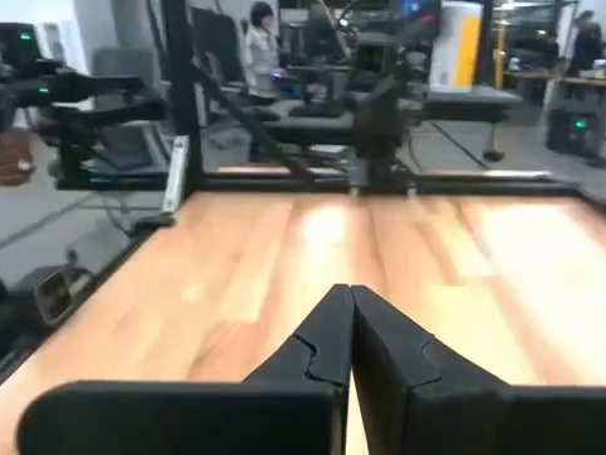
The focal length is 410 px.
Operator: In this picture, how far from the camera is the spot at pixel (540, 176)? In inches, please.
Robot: 32.3 inches
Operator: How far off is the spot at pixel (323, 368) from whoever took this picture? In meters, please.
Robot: 0.062 meters
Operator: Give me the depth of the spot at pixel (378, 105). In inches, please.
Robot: 22.7 inches
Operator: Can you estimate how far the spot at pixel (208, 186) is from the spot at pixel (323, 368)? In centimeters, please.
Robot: 79.2 centimeters
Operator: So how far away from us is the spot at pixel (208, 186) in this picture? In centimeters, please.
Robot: 82.4 centimeters
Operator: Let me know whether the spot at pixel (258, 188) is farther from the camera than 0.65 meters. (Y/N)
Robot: Y
